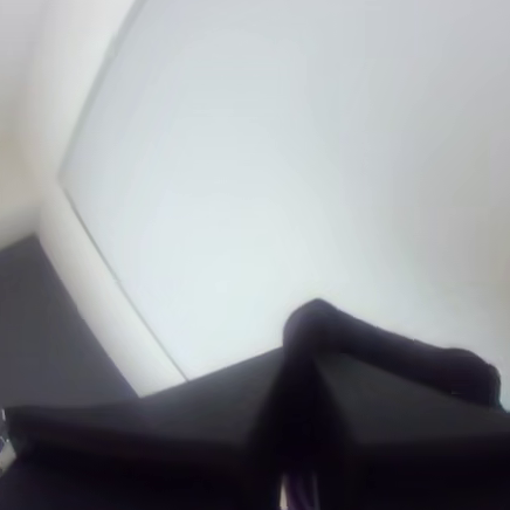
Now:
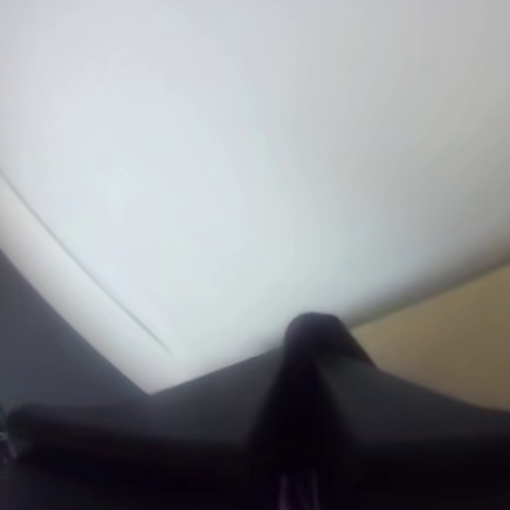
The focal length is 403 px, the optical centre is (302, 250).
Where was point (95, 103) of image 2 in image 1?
[207, 207]
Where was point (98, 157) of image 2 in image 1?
[202, 258]
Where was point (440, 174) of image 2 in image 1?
out of view
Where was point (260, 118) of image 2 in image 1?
[382, 263]
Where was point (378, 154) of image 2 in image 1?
[491, 314]
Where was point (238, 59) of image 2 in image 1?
[369, 202]
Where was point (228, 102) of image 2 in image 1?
[353, 242]
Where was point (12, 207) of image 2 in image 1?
[96, 274]
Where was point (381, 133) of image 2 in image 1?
[498, 296]
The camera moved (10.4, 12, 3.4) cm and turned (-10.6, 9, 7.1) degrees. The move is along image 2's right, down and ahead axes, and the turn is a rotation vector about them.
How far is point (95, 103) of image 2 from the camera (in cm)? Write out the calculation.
Match in image 1: (207, 207)
Lens distortion: too large to triangulate
Estimated depth ≈ 81.5 cm
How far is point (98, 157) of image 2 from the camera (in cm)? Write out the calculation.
Match in image 1: (202, 258)
Lens distortion: too large to triangulate
Estimated depth ≈ 91.9 cm
